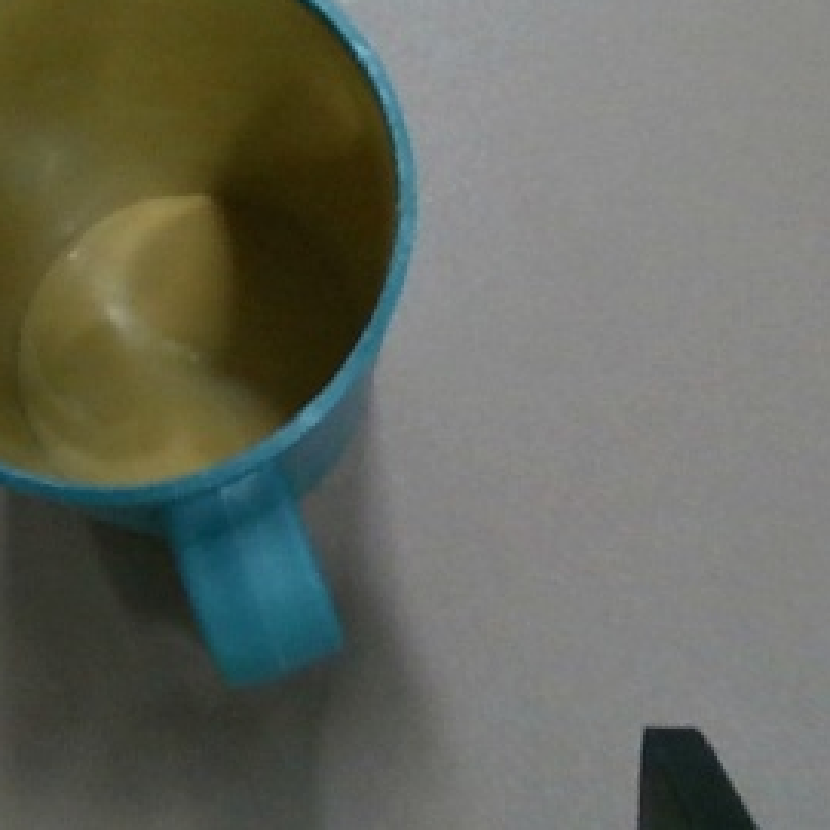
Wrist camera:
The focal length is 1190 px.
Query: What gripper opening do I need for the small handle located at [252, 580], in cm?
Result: 1.7 centimetres
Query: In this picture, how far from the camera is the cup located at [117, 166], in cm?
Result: 23.5 centimetres
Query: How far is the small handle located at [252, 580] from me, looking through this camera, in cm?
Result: 15.6 centimetres
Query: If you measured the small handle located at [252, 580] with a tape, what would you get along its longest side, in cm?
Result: 2.6 centimetres
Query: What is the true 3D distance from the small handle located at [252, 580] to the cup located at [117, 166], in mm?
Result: 108 millimetres
